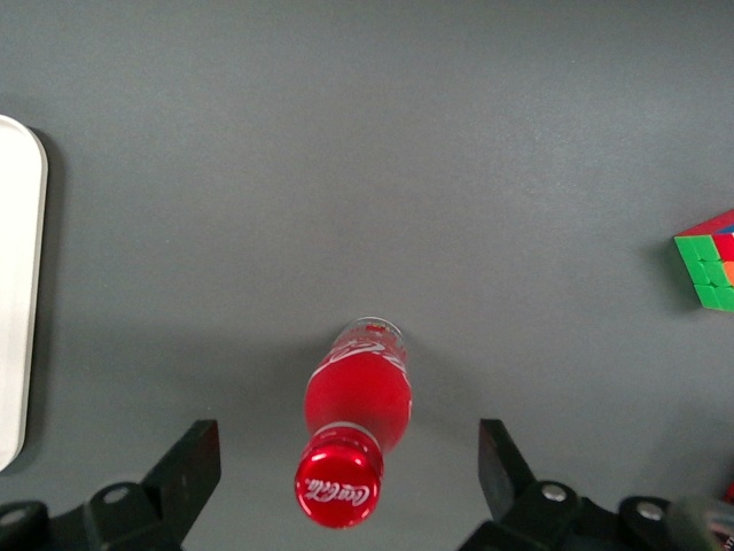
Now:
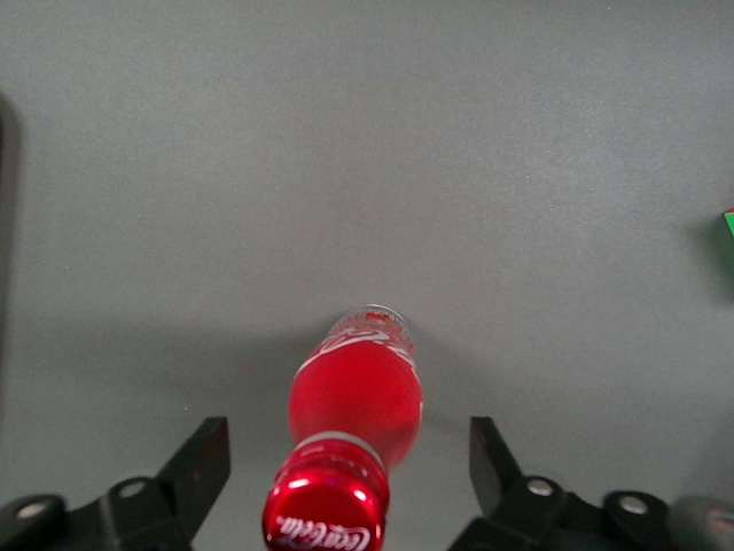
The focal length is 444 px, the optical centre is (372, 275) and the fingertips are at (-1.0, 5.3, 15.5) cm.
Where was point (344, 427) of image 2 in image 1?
[350, 419]
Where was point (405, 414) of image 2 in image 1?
[397, 410]
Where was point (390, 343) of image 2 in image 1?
[385, 353]
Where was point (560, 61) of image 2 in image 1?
[531, 106]
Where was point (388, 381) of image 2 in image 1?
[384, 384]
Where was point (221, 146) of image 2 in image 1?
[240, 180]
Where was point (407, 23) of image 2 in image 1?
[400, 74]
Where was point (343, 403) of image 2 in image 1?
[349, 401]
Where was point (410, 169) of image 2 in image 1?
[403, 200]
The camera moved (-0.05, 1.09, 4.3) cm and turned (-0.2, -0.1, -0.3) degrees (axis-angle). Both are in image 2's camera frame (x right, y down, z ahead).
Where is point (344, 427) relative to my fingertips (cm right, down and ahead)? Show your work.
Same point in image 1: (350, 419)
Lens distortion: small, but the parallax is too slight for a reliable depth
Depth by eye: about 13.9 cm
Right of the camera = (x - centre x) * depth / focal length = (344 - 372) * 13.9 / 444 = -0.9 cm
Down from the camera = (y - centre y) * depth / focal length = (427 - 275) * 13.9 / 444 = 4.8 cm
Offset = (right, down, depth) - fingertips = (-0.9, 4.8, 13.9) - (-1.0, 5.3, 15.5) = (0.1, -0.5, -1.6) cm
Is that point where the fingertips would close? yes
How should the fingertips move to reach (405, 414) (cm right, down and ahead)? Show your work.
Same point in image 1: (397, 410)
Lens distortion: small
With the camera's turn undone = (397, 410) rotated by (0.2, 0.1, 0.3) degrees = (397, 408)
Disparity in x = 397 - 405 = -8 px, too small to triangulate
Depth by eye: about 15.6 cm
Right of the camera = (x - centre x) * depth / focal length = (405 - 372) * 15.6 / 444 = 1.2 cm
Down from the camera = (y - centre y) * depth / focal length = (414 - 275) * 15.6 / 444 = 4.9 cm
Offset = (right, down, depth) - fingertips = (1.2, 4.9, 15.6) - (-1.0, 5.3, 15.5) = (2.2, -0.4, 0.1) cm
Is that point where the fingertips would close? maybe
